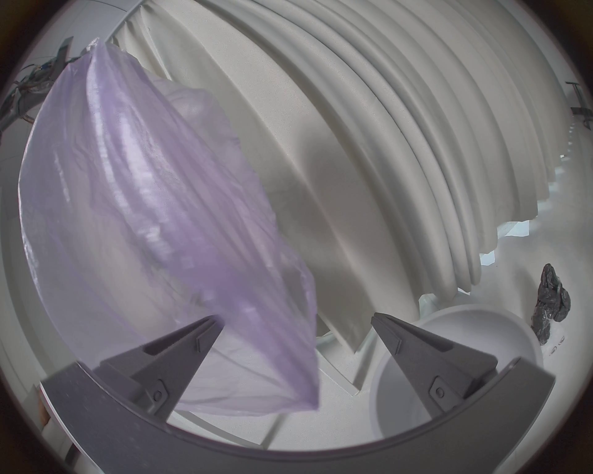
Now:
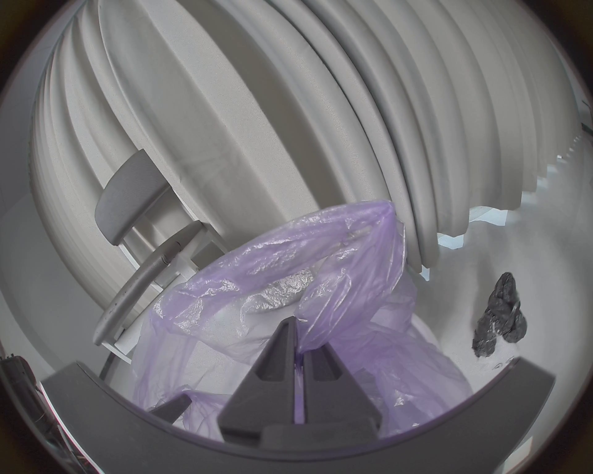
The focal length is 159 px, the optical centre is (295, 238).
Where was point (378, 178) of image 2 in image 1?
[434, 207]
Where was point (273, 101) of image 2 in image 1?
[345, 142]
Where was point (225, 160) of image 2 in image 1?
[292, 194]
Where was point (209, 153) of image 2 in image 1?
[278, 186]
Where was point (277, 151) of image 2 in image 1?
[351, 185]
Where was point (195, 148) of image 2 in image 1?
[266, 179]
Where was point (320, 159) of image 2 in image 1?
[382, 194]
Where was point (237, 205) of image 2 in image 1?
[304, 238]
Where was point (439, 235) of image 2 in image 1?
[478, 257]
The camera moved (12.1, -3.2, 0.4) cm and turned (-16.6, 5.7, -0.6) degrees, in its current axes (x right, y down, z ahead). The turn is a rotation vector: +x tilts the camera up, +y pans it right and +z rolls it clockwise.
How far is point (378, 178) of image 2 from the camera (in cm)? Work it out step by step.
Match in image 1: (434, 207)
Lens distortion: too large to triangulate
Estimated depth: about 27.8 cm
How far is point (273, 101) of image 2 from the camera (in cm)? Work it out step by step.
Match in image 1: (345, 142)
Lens distortion: too large to triangulate
Estimated depth: about 23.5 cm
